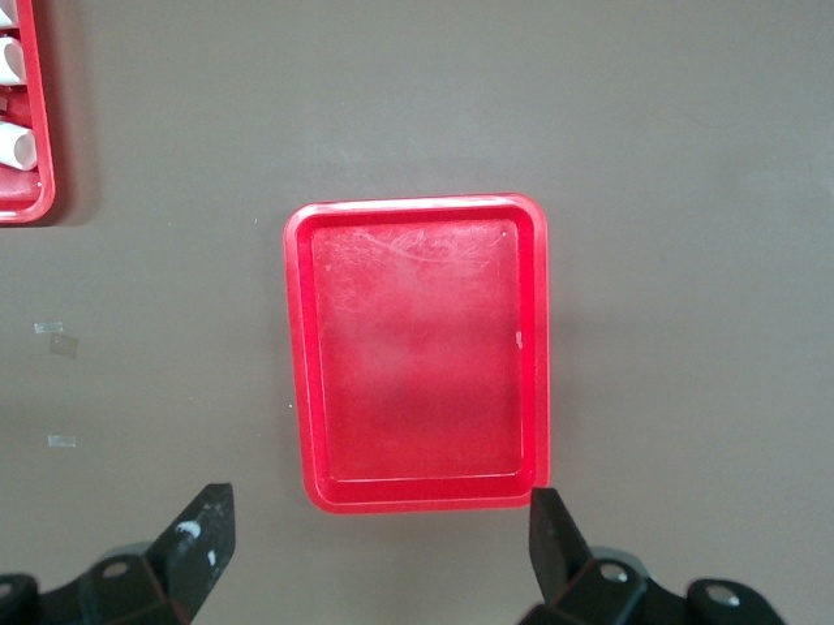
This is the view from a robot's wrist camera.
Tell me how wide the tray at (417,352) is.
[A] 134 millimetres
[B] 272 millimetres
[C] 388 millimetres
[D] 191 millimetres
[B] 272 millimetres
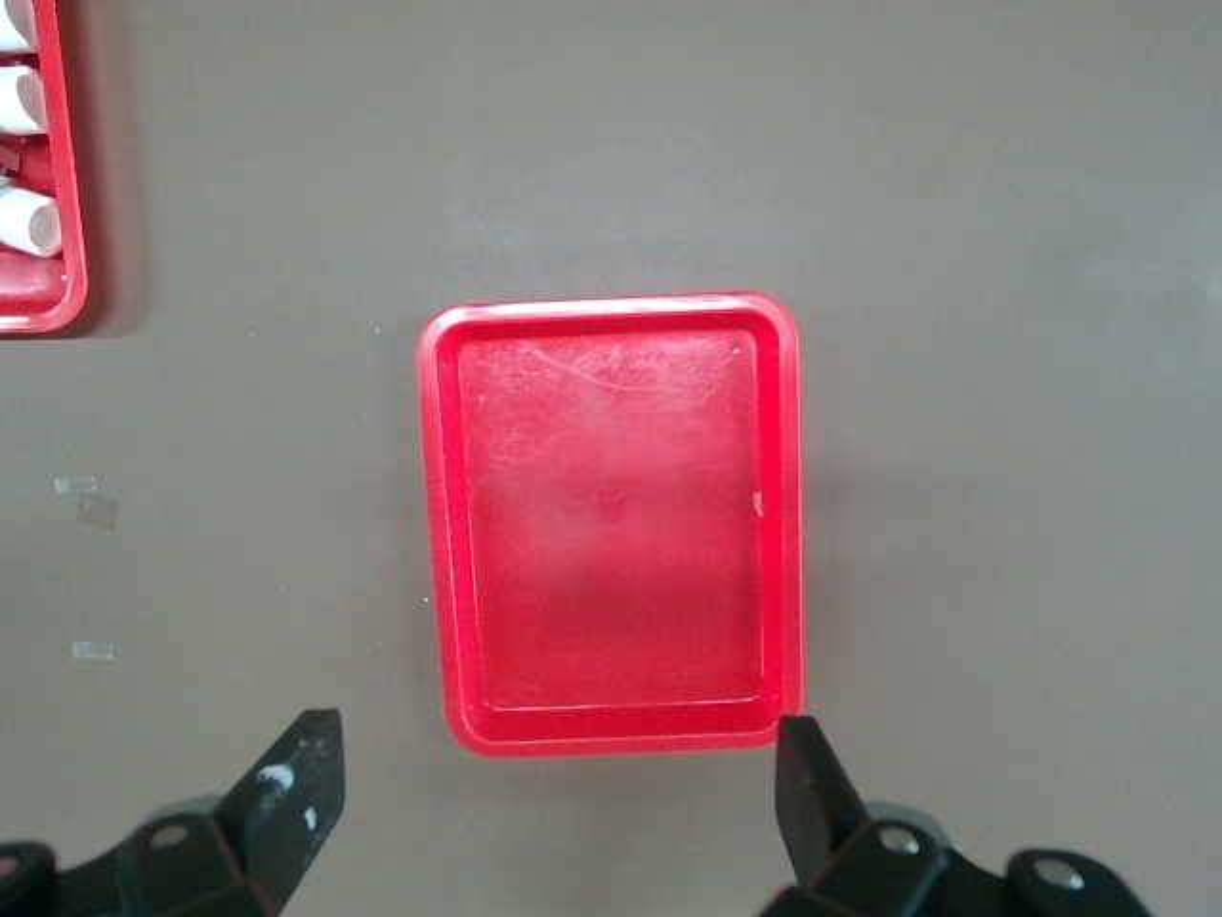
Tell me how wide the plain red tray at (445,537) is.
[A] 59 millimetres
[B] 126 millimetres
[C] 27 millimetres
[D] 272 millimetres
[D] 272 millimetres
